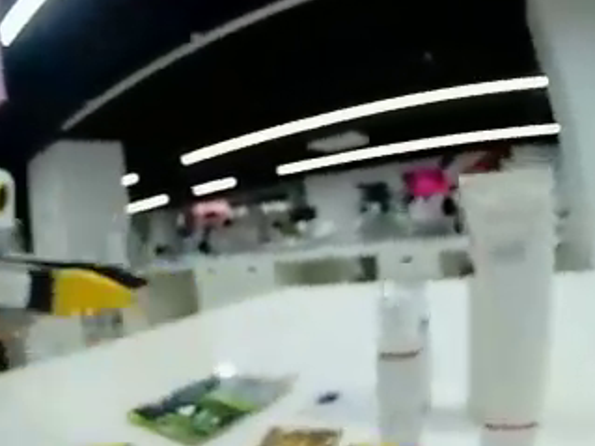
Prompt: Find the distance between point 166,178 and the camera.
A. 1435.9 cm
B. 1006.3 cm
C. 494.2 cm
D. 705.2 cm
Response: C

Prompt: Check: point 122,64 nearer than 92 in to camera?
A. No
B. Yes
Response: A

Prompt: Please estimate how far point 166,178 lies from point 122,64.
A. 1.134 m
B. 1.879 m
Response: B

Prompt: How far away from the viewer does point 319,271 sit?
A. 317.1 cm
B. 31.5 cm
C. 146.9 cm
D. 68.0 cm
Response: A

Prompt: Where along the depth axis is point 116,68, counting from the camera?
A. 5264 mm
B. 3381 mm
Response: B

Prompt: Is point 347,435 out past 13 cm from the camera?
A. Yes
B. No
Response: A

